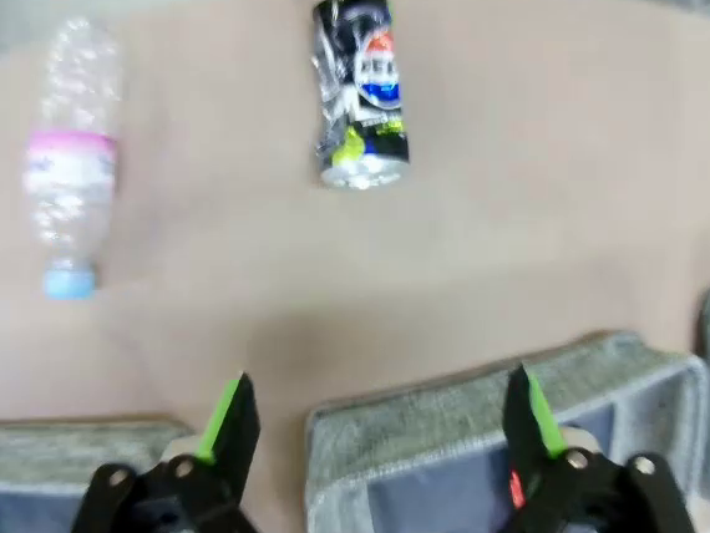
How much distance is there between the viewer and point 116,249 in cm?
26.3

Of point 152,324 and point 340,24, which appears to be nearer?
point 340,24

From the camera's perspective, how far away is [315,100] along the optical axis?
27.5 cm

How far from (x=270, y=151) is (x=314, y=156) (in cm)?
2.8

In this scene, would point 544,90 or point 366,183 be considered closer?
point 366,183

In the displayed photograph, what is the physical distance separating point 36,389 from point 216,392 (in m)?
0.14

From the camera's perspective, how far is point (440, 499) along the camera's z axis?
29.6 cm

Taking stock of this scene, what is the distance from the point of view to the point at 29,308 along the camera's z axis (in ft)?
0.84

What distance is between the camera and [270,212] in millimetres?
276

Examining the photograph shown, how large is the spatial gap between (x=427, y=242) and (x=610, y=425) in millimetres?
218

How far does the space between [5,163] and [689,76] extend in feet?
1.91

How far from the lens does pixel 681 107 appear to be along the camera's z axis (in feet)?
1.04

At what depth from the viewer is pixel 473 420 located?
9.39 inches

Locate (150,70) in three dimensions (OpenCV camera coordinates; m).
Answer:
(-0.135, -0.129, 0.258)

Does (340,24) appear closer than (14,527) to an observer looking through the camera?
Yes

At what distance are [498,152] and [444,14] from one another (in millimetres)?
108

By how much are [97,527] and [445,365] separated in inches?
9.93

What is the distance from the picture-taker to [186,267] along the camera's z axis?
0.27 m

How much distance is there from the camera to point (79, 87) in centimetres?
21.2

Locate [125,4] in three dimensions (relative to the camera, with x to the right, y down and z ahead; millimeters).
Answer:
(-648, -741, 1008)

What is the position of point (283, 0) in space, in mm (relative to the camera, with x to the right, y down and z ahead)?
(-48, -180, 267)
